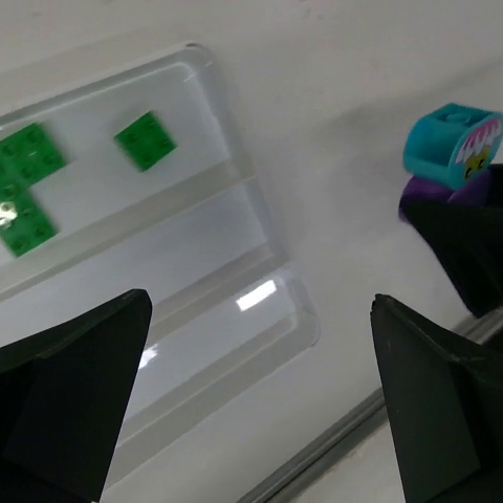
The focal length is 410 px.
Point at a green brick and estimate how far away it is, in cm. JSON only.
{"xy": [144, 140], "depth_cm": 29.7}
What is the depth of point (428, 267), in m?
0.49
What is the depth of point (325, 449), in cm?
45.8
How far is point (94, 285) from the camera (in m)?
0.32
